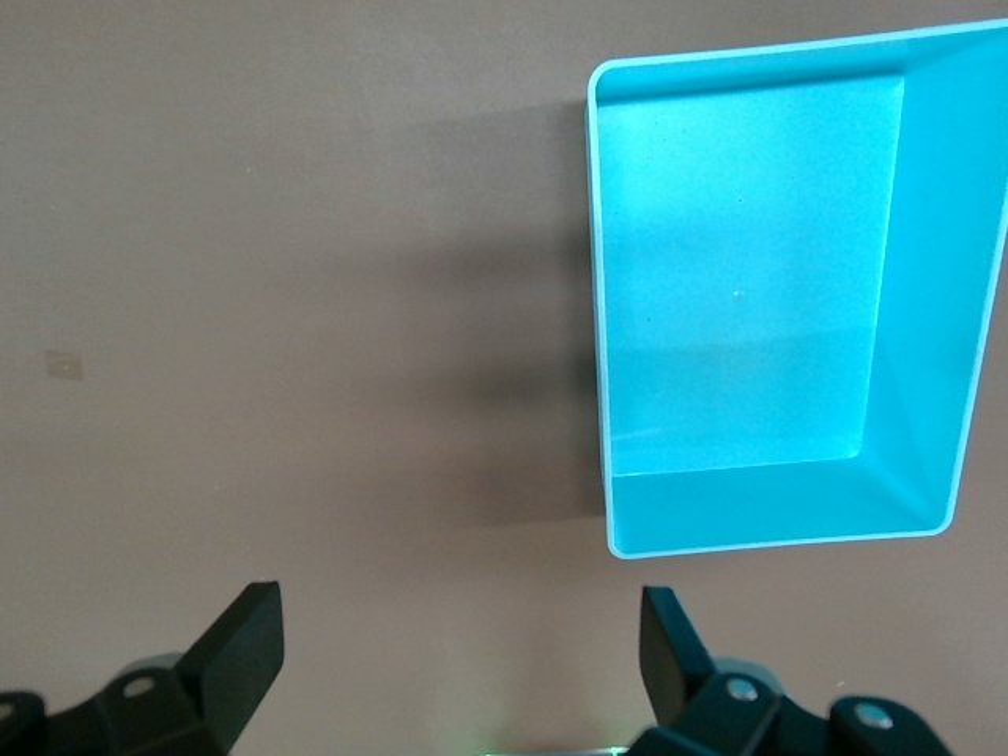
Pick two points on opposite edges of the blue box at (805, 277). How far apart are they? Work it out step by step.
Physical size ~ 32.0 cm
Opposite edges: (795, 45), (818, 540)
Size in the image = sqrt((818 - 795)**2 + (540 - 45)**2) = 496 px
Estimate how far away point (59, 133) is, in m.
0.432
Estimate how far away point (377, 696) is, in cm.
61.0
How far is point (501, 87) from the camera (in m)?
0.421
